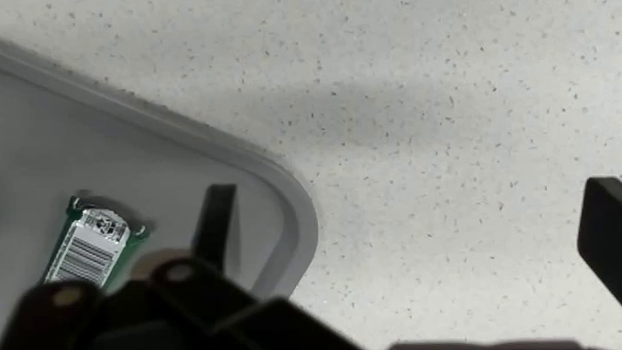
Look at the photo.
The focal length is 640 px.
[request] please estimate depth for the green-and-white wrapped bar @ [93, 247]
[a] 121.9 cm
[b] 37.5 cm
[c] 219.8 cm
[d] 67.6 cm
[reply] b
[request] How far off is the tray @ [15, 132] from whoever took this picture?
[a] 35.8 cm
[b] 156.2 cm
[c] 74.8 cm
[d] 326.0 cm
[reply] a
[request] Let me know whether the spot at pixel [57, 293] is farther from the camera than 20 cm.
[a] No
[b] Yes
[reply] a
[request] From where this photo was taken, how far away is the spot at pixel [531, 53]?
[a] 15.9 cm
[b] 33.8 cm
[c] 7.5 cm
[d] 3.5 cm
[reply] b
[request] How far back from the lens is the spot at pixel [182, 203]?
[a] 38.4 cm
[b] 81.0 cm
[c] 361.8 cm
[d] 171.2 cm
[reply] a
[request] Give me the depth of the spot at pixel [619, 272].
[a] 5.1 cm
[b] 10.3 cm
[c] 14.7 cm
[d] 7.2 cm
[reply] c
